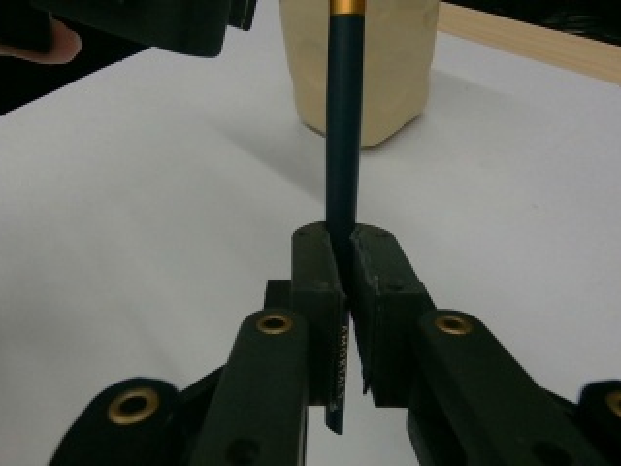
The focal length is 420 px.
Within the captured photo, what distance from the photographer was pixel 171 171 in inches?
12.57

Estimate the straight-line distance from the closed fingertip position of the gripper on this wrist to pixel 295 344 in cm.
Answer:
5.0

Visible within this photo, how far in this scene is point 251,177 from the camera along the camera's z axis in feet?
0.996

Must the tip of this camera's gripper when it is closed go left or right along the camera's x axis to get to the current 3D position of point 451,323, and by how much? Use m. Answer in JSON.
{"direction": "right", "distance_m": 0.017}

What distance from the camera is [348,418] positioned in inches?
7.35

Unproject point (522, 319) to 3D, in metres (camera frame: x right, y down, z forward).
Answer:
(0.104, 0.042, 0.207)

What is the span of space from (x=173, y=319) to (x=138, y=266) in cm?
4.9

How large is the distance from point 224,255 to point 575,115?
267mm

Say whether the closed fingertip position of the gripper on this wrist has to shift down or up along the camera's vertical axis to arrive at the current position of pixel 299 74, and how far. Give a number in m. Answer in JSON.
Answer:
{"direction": "up", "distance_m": 0.114}

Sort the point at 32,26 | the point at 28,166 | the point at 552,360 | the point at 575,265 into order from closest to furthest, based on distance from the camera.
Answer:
1. the point at 32,26
2. the point at 552,360
3. the point at 575,265
4. the point at 28,166

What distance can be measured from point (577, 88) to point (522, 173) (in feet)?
0.379

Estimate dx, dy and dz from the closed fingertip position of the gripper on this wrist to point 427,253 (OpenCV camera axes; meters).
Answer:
(0.059, 0.005, 0.128)

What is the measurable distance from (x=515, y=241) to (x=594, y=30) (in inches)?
70.27

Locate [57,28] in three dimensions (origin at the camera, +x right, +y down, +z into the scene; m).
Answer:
(-0.100, -0.081, 0.164)

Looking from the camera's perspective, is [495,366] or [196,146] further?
[196,146]

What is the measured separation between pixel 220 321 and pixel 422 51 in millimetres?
211

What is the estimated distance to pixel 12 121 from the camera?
400 mm

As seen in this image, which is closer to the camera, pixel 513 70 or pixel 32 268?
pixel 32 268

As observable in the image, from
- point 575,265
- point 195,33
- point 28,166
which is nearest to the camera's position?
point 195,33

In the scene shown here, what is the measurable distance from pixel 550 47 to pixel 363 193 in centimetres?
28.3

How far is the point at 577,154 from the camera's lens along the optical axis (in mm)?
279

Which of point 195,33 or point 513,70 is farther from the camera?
point 513,70

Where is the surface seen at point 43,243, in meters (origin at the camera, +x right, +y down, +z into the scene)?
(-0.182, 0.007, 0.284)

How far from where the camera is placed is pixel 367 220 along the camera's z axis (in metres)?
0.264

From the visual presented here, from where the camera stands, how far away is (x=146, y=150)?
13.42 inches

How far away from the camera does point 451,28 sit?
0.462 m

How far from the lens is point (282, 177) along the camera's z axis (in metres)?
0.300
